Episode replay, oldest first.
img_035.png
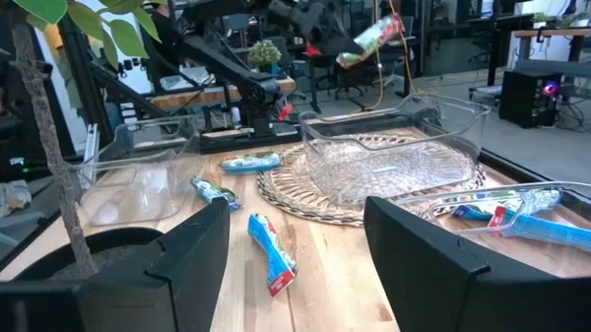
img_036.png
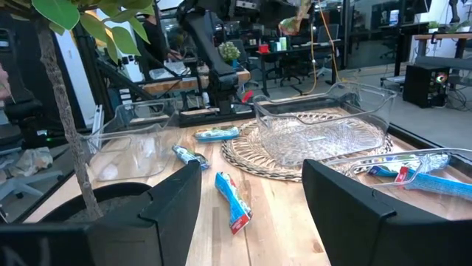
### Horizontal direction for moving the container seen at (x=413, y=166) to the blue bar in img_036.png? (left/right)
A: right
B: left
B

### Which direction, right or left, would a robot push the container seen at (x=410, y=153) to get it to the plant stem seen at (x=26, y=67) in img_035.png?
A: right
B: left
B

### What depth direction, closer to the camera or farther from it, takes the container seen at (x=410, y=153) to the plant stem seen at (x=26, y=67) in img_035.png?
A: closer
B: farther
A

